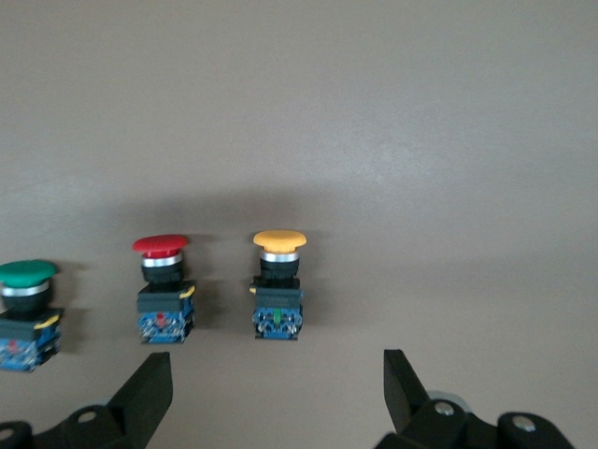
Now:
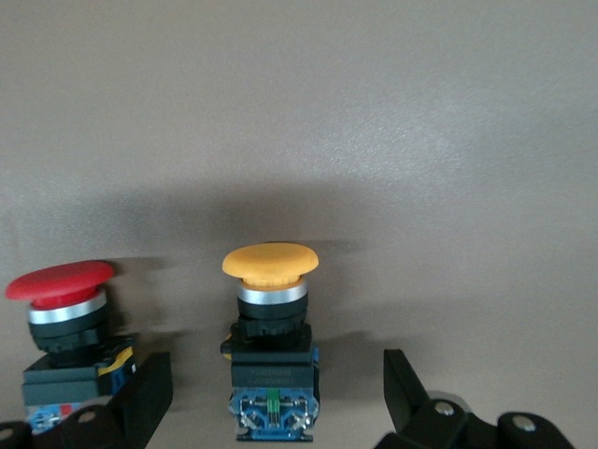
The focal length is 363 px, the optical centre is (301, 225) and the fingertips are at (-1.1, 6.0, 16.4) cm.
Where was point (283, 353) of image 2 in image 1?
[284, 289]
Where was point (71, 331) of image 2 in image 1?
[165, 272]
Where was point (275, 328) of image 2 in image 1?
[281, 275]
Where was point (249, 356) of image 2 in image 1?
[265, 290]
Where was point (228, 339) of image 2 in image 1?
[253, 281]
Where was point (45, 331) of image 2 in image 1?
[151, 271]
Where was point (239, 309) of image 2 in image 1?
[261, 264]
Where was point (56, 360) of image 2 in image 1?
[154, 288]
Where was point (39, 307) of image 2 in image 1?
[148, 257]
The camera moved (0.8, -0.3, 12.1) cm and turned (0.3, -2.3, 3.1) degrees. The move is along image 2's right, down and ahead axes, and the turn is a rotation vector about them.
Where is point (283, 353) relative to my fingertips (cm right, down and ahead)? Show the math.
Same point in image 1: (284, 289)
Lens distortion: small
Without the rotation = (284, 289) rotated by (-0.3, 2.3, -3.1) degrees = (302, 291)
Parallax in y = 291 - 353 = -62 px
Pixels from centre = 291 - 225 = 66 px
Depth = (focal length · move down - pixels from centre · move ahead) / parallax = (363 · (-0.3) - 66 · 12.1) / (-62) = (-108.9 - 798.6) / (-62) = -907.5 / (-62) = 14.6 cm
Right of the camera = (x - centre x) · depth / focal length = (283 - 301) · 14.6 / 363 = -0.7 cm
Down from the camera = (y - centre y) · depth / focal length = (353 - 225) · 14.6 / 363 = 5.1 cm
Offset = (right, down, depth) - fingertips = (-0.7, 5.1, 14.6) - (-1.1, 6.0, 16.4) = (0.4, -0.9, -1.8) cm
Between the fingers? maybe
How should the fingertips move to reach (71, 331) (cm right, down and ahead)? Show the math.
Same point in image 1: (165, 272)
Lens distortion: small
Without the rotation = (165, 272) rotated by (-0.3, 2.3, -3.1) degrees = (184, 280)
Parallax in x = 184 - 71 = 113 px
Pixels from centre = 184 - 301 = -117 px
Depth = (focal length · move right - pixels from centre · move ahead) / parallax = (363 · 0.8 - (-117) · 12.1) / 113 = (290.4 - (-1415.7)) / 113 = 1706.1 / 113 = 15.1 cm
Right of the camera ≈ -9.7 cm
Down from the camera ≈ 4.5 cm
Offset = (right, down, depth) - fingertips = (-9.7, 4.5, 15.1) - (-1.1, 6.0, 16.4) = (-8.6, -1.5, -1.3) cm
Between the fingers? no
